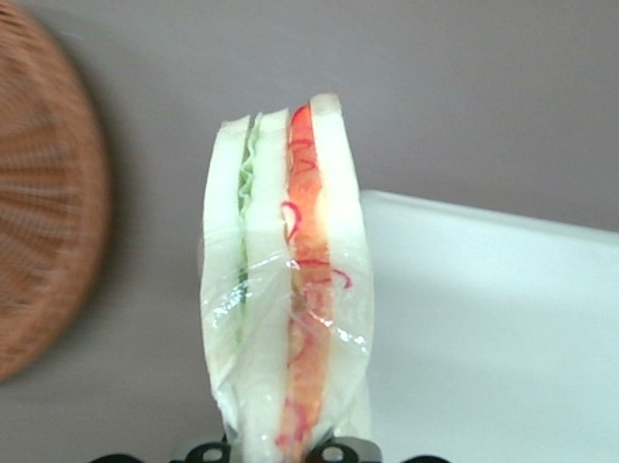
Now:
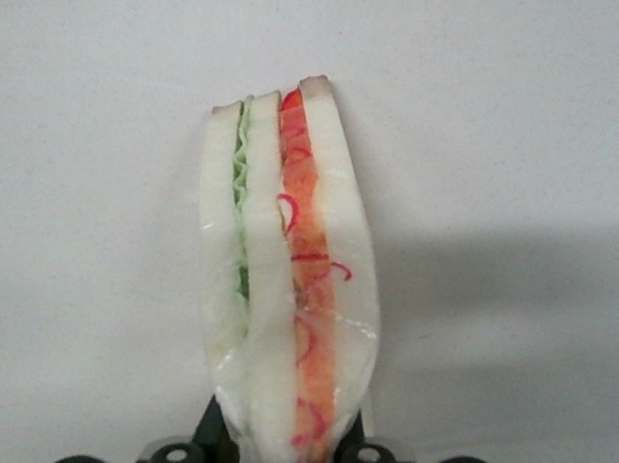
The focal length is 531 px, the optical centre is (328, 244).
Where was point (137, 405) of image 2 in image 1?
[427, 449]
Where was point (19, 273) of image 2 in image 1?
[391, 366]
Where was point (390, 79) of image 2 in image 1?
[613, 324]
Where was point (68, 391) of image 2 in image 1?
[392, 433]
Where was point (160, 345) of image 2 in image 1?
[451, 421]
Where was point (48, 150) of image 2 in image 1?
[431, 310]
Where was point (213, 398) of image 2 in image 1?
on the gripper
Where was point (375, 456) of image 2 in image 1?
on the gripper
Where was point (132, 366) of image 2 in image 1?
[432, 429]
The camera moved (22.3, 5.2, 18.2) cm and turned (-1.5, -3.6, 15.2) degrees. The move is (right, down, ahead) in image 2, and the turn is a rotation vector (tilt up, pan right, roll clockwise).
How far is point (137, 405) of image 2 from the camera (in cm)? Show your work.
Same point in image 1: (427, 449)
Lens distortion: small
Without the rotation = (427, 449) rotated by (1.5, 3.6, -15.2) degrees = (510, 399)
Shift in x = 510 - 137 = 373 px
Pixels from centre = 510 - 328 = 182 px
Depth = (focal length * move right - pixels from centre * move ahead) / shift = (531 * 22.3 - 182 * 18.2) / 373 = (11841.3 - 3312.4) / 373 = 8528.9 / 373 = 22.9 cm
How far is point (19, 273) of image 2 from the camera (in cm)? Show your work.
Same point in image 1: (391, 366)
Lens distortion: small
Without the rotation = (391, 366) rotated by (1.5, 3.6, -15.2) degrees = (453, 328)
Shift in x = 453 - 19 = 434 px
Pixels from centre = 453 - 328 = 125 px
Depth = (focal length * move right - pixels from centre * move ahead) / shift = (531 * 22.3 - 125 * 18.2) / 434 = (11841.3 - 2275) / 434 = 9566.3 / 434 = 22.0 cm
